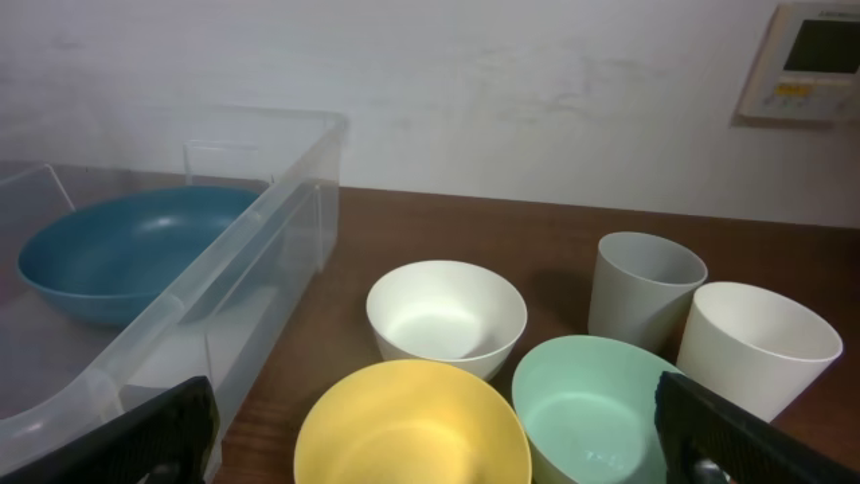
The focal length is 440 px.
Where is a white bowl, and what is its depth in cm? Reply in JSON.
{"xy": [446, 308], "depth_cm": 38.0}
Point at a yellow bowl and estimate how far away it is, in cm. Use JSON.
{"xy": [410, 424], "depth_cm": 27.9}
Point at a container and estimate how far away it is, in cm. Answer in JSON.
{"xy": [222, 148], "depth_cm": 46.3}
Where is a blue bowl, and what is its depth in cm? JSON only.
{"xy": [105, 257], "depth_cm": 40.2}
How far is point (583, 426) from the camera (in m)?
0.290
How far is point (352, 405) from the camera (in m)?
0.258
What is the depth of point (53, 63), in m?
0.588
